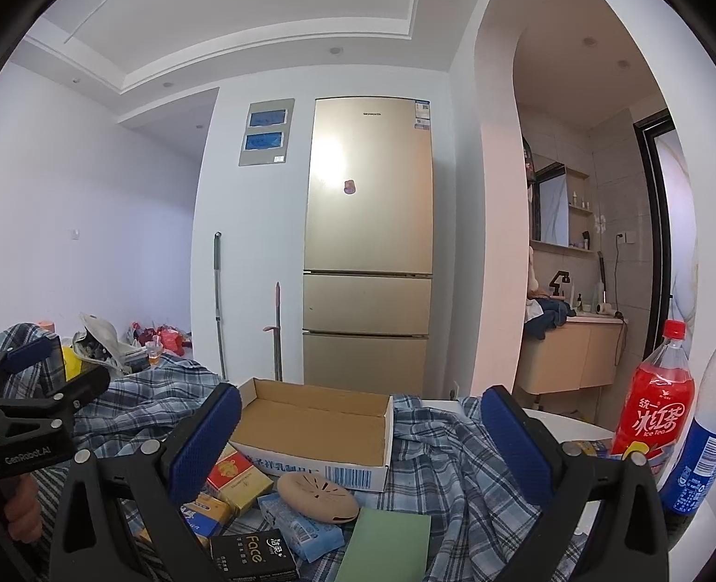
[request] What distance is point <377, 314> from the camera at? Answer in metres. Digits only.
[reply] 1.144
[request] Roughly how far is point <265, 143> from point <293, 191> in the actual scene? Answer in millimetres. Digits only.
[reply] 417
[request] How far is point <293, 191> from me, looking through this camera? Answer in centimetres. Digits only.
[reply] 164.2
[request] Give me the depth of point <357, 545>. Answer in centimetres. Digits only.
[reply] 17.1
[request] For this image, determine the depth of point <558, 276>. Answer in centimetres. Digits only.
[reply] 144.3
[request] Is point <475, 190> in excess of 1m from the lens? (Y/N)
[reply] Y
